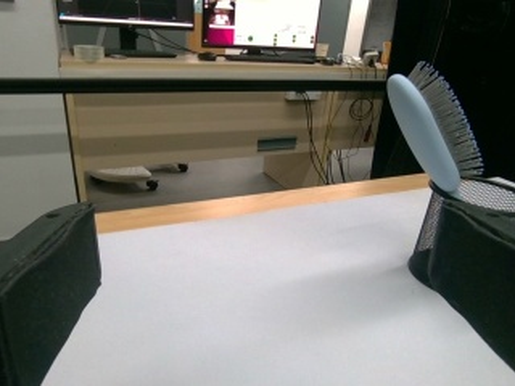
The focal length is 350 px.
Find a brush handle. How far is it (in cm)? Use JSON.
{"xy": [411, 108], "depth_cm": 28.1}
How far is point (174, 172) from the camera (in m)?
2.274
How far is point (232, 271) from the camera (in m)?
0.358
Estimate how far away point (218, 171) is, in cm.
232.4
